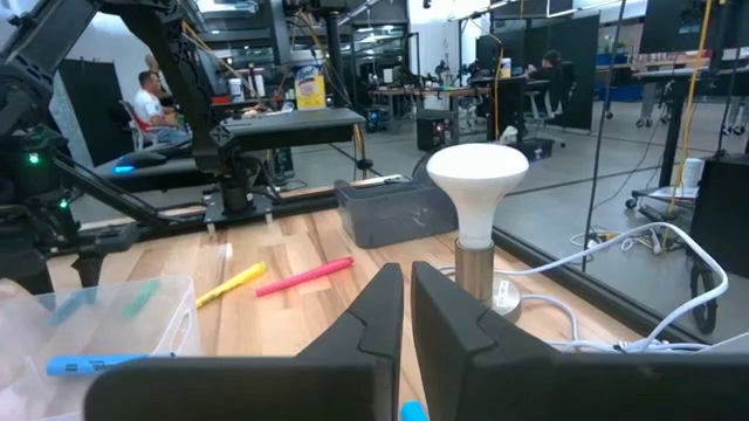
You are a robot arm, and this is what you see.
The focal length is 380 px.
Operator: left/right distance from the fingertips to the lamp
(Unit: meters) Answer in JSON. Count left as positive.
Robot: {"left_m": -0.083}
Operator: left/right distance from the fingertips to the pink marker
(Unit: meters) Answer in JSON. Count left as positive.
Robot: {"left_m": 0.051}
